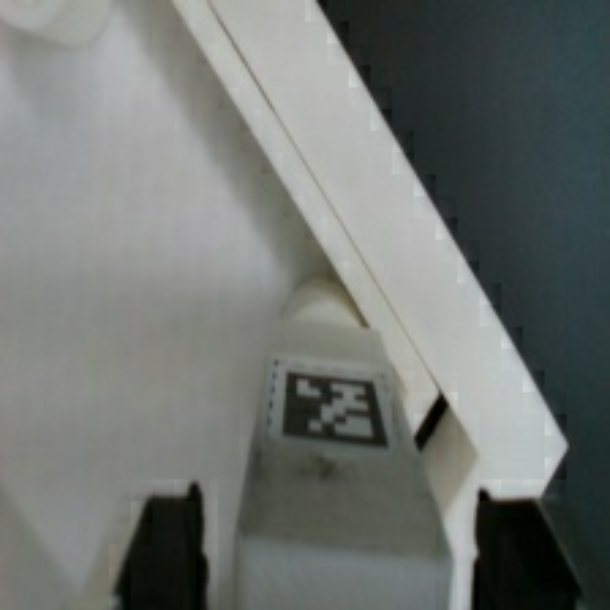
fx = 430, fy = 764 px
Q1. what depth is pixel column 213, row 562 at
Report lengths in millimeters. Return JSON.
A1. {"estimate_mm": 164}

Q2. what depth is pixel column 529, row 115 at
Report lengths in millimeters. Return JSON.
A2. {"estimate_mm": 147}

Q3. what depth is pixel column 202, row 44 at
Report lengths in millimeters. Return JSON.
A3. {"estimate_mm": 119}

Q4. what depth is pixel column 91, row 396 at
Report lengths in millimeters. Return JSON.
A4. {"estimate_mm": 158}

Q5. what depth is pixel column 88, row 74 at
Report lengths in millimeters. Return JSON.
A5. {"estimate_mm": 146}

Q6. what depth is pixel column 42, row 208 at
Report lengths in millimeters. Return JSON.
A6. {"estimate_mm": 151}

